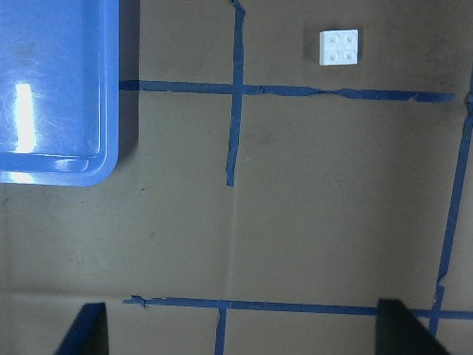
Would a 60 cm advance of the TCP along its approach vector fall short of the block at pixel [339, 50]?
no

How should I move, left or right, to get my gripper in line with the block at pixel [339, 50]?
right

